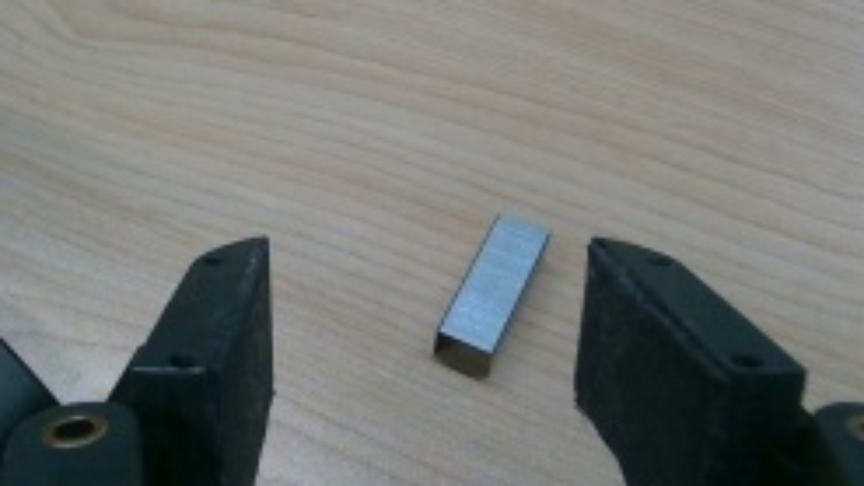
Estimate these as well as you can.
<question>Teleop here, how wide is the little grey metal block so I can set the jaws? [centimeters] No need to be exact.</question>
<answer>Around 1 cm</answer>
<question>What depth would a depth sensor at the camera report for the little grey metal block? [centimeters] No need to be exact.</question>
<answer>Around 16 cm</answer>
